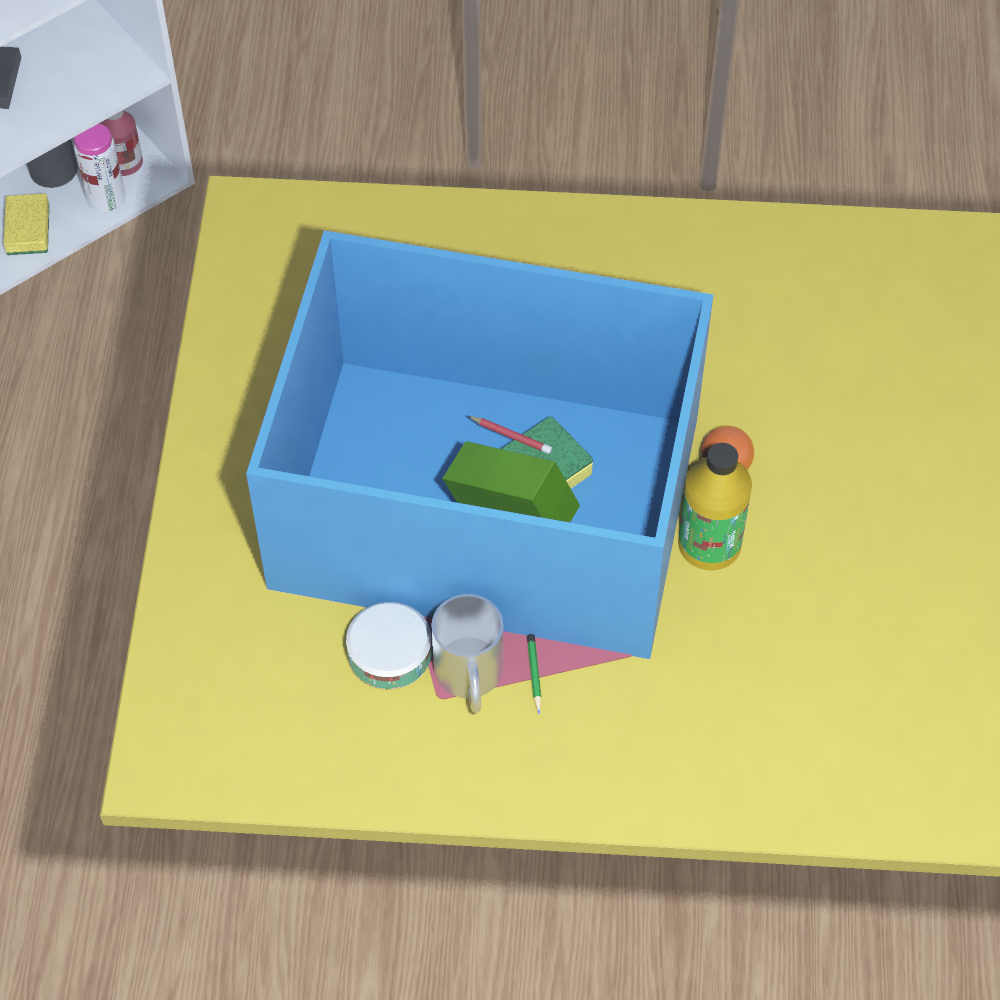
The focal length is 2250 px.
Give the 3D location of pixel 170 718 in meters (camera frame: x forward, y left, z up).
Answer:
(2.233, 0.328, -0.217)

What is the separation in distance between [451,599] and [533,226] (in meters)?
0.554

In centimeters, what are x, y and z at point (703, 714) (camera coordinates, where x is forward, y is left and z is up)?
(223.5, -20.3, -21.3)

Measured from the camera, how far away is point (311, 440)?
2.360 metres

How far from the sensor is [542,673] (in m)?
2.256

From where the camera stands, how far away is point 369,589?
7.437ft

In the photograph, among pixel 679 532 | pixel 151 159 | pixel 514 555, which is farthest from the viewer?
pixel 151 159

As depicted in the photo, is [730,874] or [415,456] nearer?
[415,456]

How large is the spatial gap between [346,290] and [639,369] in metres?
0.317

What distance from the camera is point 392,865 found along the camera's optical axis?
299.2cm

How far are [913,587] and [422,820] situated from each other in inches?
22.21

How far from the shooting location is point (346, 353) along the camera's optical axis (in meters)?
2.442

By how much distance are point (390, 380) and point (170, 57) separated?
3.701 feet

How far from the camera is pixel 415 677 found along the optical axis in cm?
224.2

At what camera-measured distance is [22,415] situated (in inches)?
132.98

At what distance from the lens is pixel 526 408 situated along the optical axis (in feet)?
7.964

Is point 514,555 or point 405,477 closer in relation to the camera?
point 514,555

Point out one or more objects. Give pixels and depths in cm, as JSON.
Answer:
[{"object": "can", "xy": [389, 645], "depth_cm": 223.4}, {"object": "bottle", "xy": [714, 509], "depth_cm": 222.4}]
